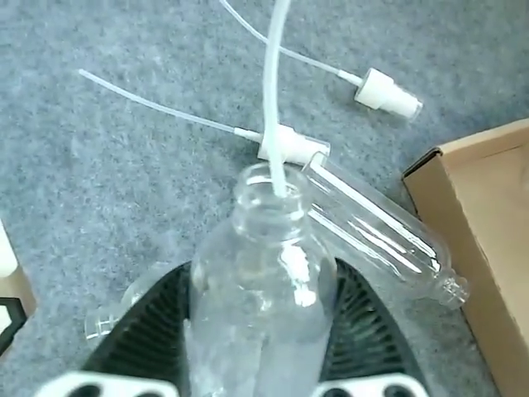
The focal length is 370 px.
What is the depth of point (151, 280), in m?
0.200
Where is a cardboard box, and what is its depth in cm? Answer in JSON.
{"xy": [441, 186], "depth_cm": 20.5}
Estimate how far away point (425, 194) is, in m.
0.222
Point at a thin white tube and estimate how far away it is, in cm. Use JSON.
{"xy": [97, 80], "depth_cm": 23.2}
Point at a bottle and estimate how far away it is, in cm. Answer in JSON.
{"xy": [360, 223], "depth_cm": 22.4}
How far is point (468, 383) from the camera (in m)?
0.208
